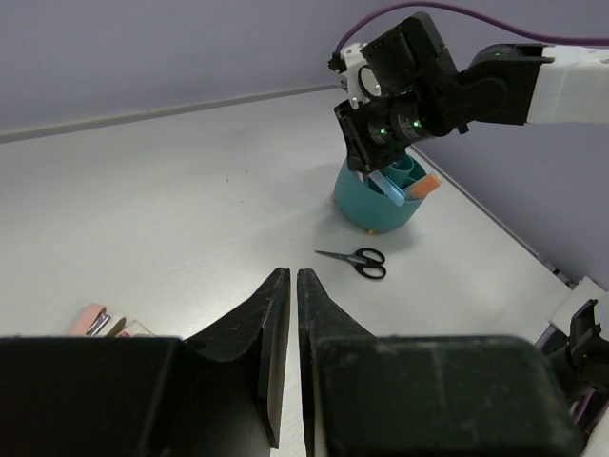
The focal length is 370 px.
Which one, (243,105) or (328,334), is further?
(243,105)

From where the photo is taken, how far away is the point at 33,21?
502mm

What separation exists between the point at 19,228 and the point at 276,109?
52.3 cm

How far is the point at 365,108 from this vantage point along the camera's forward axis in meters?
0.446

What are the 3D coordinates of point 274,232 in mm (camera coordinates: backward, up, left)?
(-581, 2, 51)

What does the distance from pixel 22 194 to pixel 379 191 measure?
0.502m

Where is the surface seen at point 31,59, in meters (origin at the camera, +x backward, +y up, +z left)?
(-0.531, 0.251, 0.397)

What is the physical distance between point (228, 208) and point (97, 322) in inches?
9.95

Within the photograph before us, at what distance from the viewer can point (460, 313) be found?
58.3cm

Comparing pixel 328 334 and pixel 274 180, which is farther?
pixel 274 180

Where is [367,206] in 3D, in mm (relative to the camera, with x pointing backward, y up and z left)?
(-595, 44, -97)

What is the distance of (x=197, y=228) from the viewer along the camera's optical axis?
0.542 meters

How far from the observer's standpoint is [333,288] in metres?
0.544

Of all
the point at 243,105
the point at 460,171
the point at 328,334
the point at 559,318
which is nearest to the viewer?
the point at 328,334

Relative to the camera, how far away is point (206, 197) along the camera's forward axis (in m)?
0.585

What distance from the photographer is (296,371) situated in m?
0.449

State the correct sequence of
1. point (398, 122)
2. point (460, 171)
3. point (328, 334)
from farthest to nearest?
point (460, 171) → point (398, 122) → point (328, 334)

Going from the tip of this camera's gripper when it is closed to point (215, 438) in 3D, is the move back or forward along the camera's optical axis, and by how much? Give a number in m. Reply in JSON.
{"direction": "back", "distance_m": 0.095}

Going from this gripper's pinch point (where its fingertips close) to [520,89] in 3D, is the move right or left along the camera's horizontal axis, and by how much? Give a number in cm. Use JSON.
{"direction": "right", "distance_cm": 19.8}

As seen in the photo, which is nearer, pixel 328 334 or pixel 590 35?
pixel 328 334

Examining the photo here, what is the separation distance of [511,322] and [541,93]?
1.328 feet

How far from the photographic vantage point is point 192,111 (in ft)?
2.355

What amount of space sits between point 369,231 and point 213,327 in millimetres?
566

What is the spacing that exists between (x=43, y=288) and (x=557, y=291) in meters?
0.814

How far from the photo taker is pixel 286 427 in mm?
406

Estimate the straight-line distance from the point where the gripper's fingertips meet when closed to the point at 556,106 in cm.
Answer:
31.8

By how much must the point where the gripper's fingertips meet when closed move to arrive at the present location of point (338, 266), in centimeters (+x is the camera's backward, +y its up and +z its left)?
(-42.5, -3.3, -5.4)
